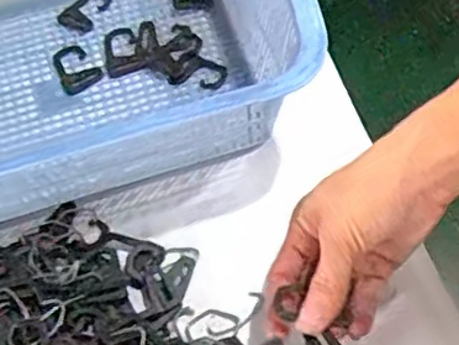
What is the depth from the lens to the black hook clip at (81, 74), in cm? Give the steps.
Opposite edges: (66, 46), (88, 90)
True size across the view ≈ 3.7 cm
Apparent size = √((88 − 66)² + (90 − 46)²) = 49 px
Focal length ≈ 730 px
Distance = focal length × true size ÷ apparent size = 730 × 3.7 ÷ 49 = 55.1 cm
